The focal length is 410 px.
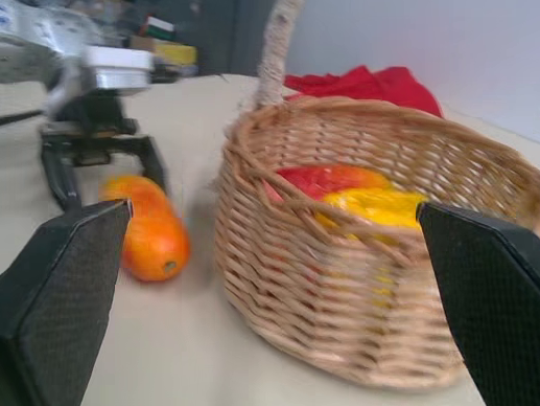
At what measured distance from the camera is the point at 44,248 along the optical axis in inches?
2.56

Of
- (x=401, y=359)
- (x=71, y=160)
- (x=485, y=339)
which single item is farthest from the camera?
(x=71, y=160)

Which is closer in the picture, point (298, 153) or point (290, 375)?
point (290, 375)

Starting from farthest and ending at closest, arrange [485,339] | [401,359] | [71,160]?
[71,160]
[401,359]
[485,339]

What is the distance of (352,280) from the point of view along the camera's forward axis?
0.622 feet

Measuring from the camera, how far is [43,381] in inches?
2.25

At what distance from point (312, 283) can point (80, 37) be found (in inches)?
10.25

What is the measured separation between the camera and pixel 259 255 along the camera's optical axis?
21.9 centimetres

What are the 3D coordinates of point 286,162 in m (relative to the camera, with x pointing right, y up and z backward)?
(0.013, 0.032, -0.333)

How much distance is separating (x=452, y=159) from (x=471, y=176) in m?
0.021

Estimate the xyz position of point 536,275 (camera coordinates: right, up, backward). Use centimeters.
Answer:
(4.0, -1.1, -6.5)

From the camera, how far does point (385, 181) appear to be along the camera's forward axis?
35.1cm

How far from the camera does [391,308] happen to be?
0.625 feet

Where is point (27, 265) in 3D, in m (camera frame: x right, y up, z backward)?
(-0.038, -0.010, -0.062)

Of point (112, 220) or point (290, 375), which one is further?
point (290, 375)

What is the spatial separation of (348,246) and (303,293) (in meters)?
0.038

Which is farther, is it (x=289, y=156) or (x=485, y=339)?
(x=289, y=156)

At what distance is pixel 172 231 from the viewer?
26.6 cm

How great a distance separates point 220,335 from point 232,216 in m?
0.072

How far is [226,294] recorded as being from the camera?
25.7 centimetres

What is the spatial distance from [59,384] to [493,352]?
0.072 meters

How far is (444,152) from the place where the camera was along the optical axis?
330mm
